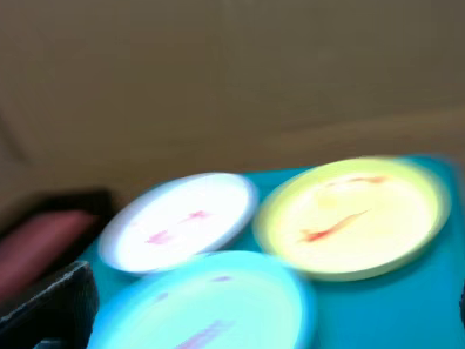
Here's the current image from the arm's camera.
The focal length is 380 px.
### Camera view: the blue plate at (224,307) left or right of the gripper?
left

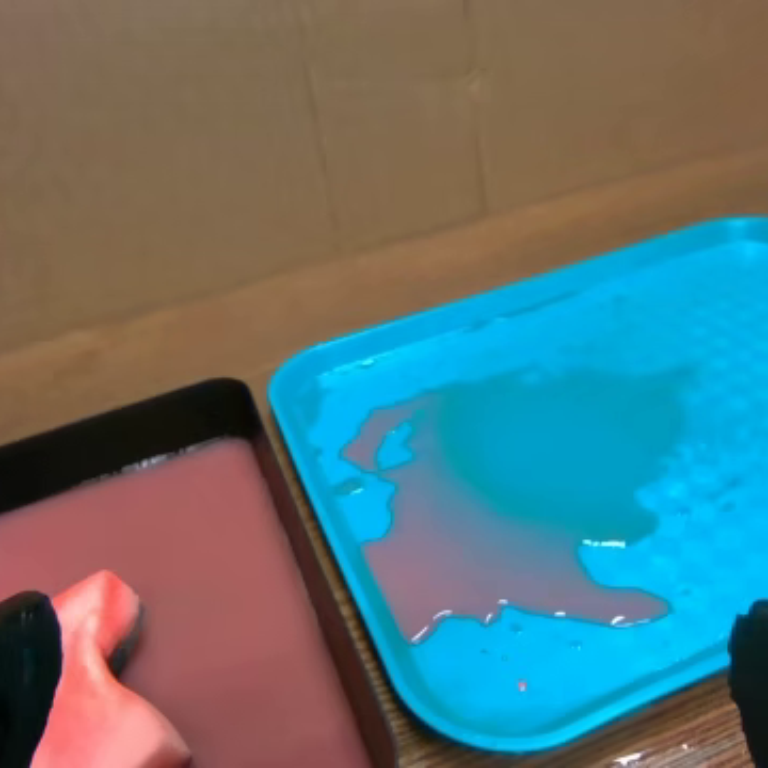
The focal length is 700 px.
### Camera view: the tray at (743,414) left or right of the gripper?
right

